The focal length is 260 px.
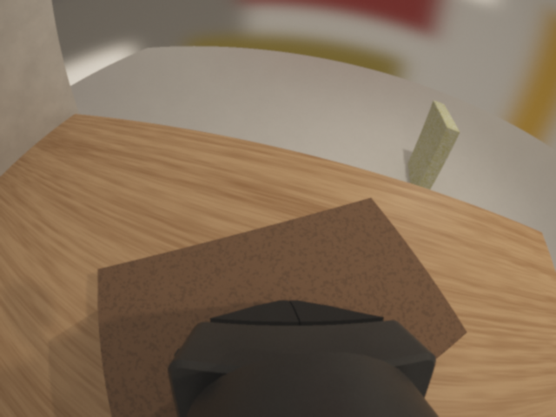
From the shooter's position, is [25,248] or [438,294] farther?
[25,248]

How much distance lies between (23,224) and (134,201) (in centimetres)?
18.7

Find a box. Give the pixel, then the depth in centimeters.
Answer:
[254, 273], 17.8 centimeters

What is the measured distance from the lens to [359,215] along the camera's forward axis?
0.222 metres

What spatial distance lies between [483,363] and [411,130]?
2591 millimetres

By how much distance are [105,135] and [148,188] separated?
200 millimetres

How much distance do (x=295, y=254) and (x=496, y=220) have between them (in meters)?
0.337

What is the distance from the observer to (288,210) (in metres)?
0.286

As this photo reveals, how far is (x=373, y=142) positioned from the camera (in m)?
2.056

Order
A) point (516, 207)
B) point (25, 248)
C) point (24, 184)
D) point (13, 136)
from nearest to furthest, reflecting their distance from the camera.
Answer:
1. point (25, 248)
2. point (24, 184)
3. point (13, 136)
4. point (516, 207)

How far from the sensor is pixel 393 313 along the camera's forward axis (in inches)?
6.31

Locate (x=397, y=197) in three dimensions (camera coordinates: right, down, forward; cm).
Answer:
(15.5, -1.4, 31.3)

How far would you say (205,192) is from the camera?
298 mm

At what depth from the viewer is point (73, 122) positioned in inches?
16.68

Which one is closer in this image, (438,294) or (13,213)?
(438,294)

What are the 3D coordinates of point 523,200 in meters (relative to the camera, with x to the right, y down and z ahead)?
(2.396, -0.081, 1.739)

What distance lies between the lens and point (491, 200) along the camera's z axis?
5.515 feet

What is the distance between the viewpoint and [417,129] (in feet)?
7.700
